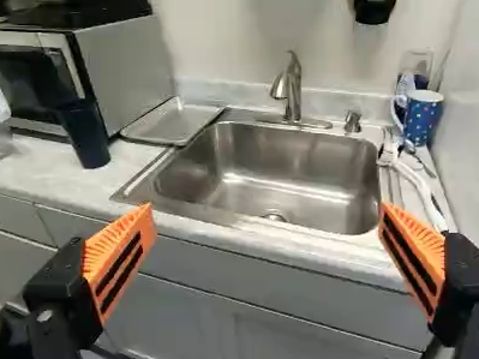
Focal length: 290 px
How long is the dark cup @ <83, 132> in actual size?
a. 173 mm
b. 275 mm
a
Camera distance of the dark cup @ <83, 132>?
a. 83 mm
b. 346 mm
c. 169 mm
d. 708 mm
d
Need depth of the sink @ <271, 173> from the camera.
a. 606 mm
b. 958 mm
b
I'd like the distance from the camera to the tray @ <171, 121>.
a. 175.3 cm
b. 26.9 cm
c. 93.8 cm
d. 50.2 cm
c
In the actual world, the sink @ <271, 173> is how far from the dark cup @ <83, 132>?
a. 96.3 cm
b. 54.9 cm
b
